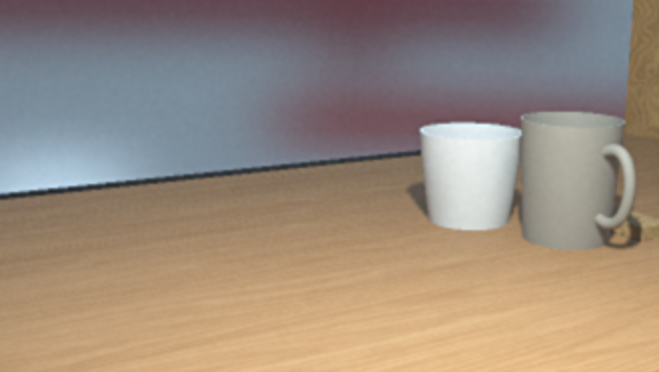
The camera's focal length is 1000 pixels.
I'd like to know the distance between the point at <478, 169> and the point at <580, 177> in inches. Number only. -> 3.9
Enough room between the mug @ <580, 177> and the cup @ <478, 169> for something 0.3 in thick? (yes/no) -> yes
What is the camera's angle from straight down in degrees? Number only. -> 77
